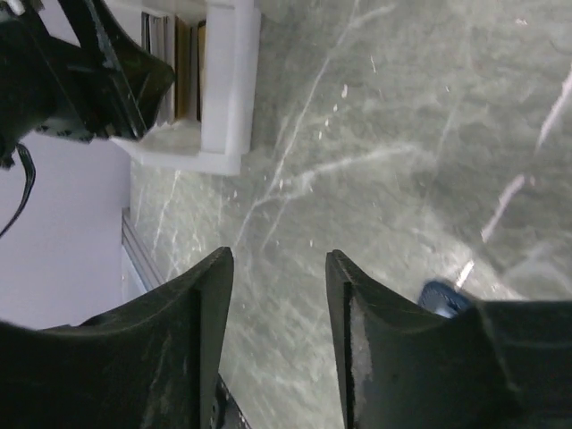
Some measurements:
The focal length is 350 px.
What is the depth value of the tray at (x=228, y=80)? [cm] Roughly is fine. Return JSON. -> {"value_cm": 23}
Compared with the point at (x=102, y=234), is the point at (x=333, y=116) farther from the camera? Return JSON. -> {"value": false}
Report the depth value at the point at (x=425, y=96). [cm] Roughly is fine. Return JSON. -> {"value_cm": 16}
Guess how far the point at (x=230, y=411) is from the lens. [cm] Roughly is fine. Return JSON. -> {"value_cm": 37}
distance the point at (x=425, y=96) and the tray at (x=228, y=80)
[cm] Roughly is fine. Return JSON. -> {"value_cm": 13}
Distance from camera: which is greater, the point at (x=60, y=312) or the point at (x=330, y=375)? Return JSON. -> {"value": "point at (x=60, y=312)"}
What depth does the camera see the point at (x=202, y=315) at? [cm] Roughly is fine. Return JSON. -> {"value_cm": 10}
